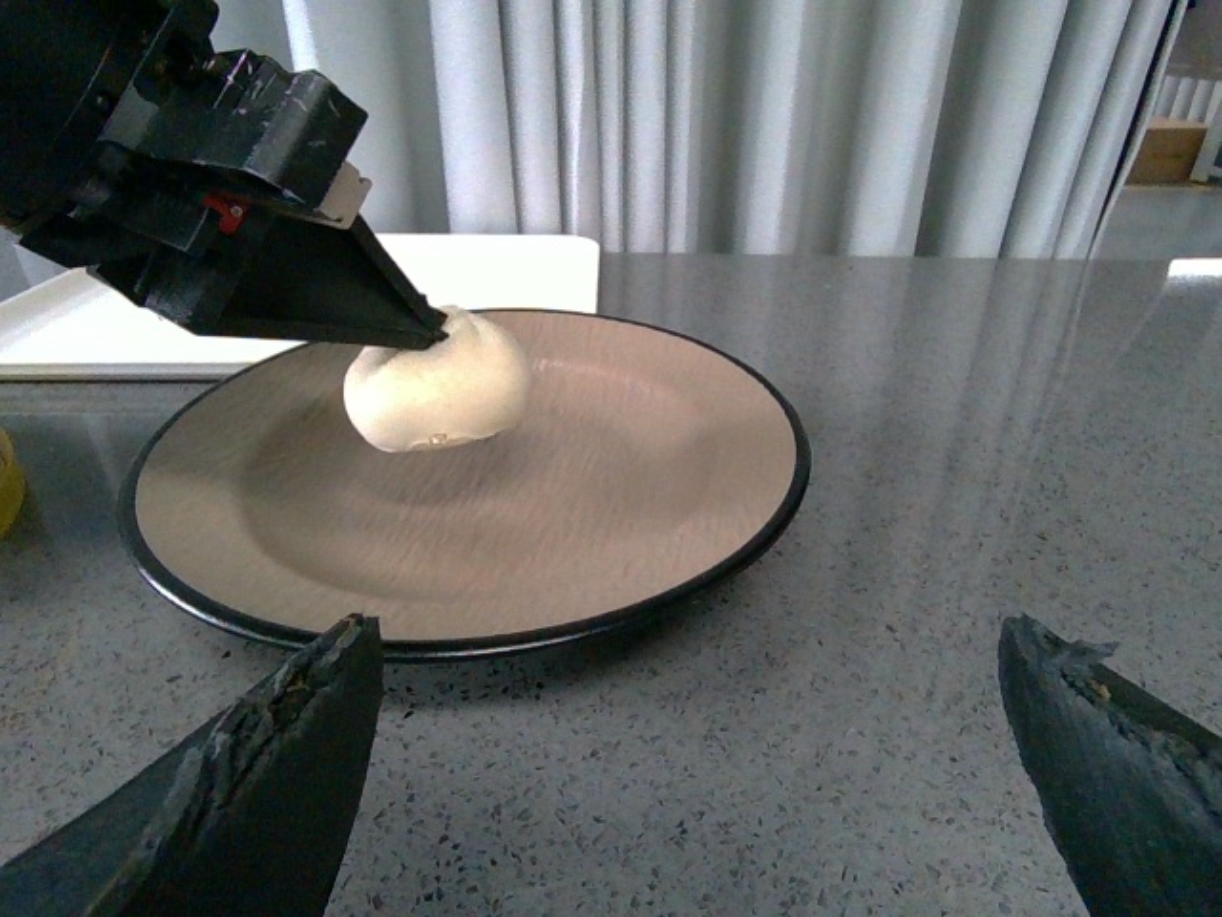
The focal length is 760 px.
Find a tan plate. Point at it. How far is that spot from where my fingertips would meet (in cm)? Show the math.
Where the fingertips would meet: pixel (671, 638), depth ≈ 10.0 cm
Tan plate: pixel (652, 472), depth ≈ 28.9 cm
Ahead = object depth − fingertip depth = 28.9 − 10.0 = 18.9 cm
Right of the fingertips ≈ 0.7 cm
Down from the fingertips ≈ -2.1 cm
Total distance = √(ahead² + right² + down²) = √(18.9² + 0.7² + (-2.1)²) = 19.0 cm
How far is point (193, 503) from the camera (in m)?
0.237
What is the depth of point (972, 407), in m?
0.399
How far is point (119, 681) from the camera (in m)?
0.229
